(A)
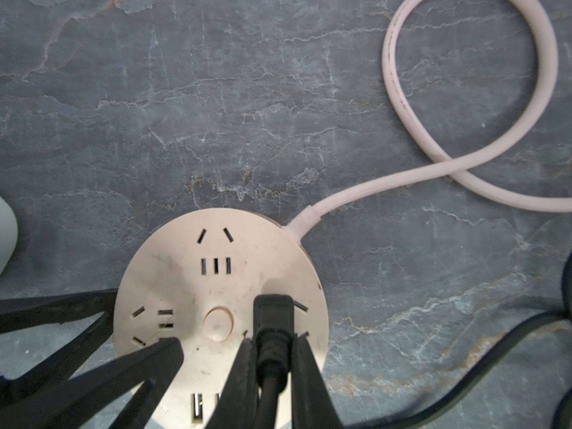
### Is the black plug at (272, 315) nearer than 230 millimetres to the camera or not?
Yes.

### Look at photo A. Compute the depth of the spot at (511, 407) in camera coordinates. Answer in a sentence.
The z-distance from the camera to the spot at (511, 407) is 142 millimetres.

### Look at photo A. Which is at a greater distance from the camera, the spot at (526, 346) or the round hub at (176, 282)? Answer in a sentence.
Of the spot at (526, 346) and the round hub at (176, 282), the camera is farther from the spot at (526, 346).

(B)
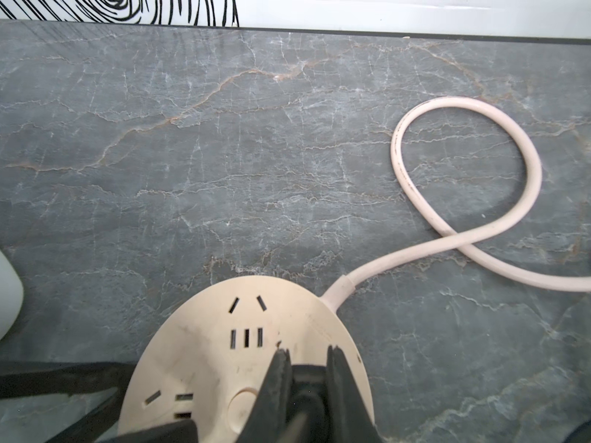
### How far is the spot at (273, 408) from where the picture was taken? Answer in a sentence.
From the lens, the spot at (273, 408) is about 65 millimetres away.

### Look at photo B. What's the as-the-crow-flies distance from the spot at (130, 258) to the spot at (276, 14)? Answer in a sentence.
The actual distance between the spot at (130, 258) and the spot at (276, 14) is close to 274 millimetres.

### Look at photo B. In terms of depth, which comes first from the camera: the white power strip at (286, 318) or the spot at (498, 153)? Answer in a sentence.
Of the two, the white power strip at (286, 318) and the spot at (498, 153), the one nearest the camera is the white power strip at (286, 318).

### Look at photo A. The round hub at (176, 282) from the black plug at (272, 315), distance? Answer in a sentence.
The segment joining the round hub at (176, 282) and the black plug at (272, 315) has a length of 52 millimetres.

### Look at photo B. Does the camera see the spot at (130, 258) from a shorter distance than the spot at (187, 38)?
Yes.

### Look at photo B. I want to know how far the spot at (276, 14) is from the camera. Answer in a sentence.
The depth at the spot at (276, 14) is 275 millimetres.

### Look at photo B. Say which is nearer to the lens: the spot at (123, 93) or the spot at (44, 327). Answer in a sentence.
Of the spot at (123, 93) and the spot at (44, 327), nearest the camera position is the spot at (44, 327).

